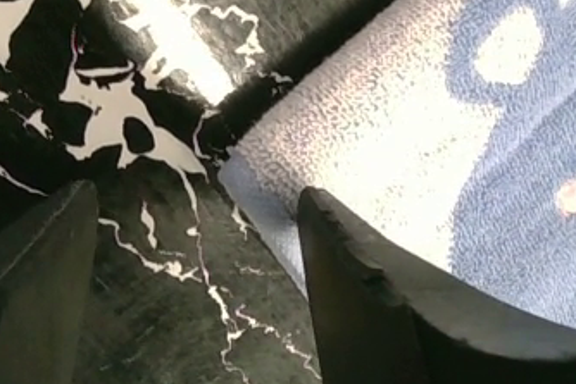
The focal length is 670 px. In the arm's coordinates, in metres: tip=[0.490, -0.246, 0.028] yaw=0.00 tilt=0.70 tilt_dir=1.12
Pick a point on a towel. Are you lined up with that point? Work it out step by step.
Towel: at (537, 123)
Spot straight below the gripper: (178, 185)
Offset right in the image ≈ 0.097 m
Offset up in the image ≈ 0.012 m
Image right, in the arm's axes = (cos(yaw), sin(yaw)) = (cos(0.00), sin(0.00)) = (1.000, 0.000)
Image up, in the arm's axes = (-sin(yaw), cos(yaw)) = (0.000, 1.000)
Move = offset right · image right + offset up · image up = 0.097 · (1.000, 0.000) + 0.012 · (0.000, 1.000) = (0.097, 0.012) m
Goal = tip + move = (0.490, -0.246) + (0.097, 0.012) = (0.587, -0.234) m
Length of the move = √(0.097² + 0.012²) = 0.098 m
Lined up (within 0.02 m)? 0.098 ≥ 0.02, so no
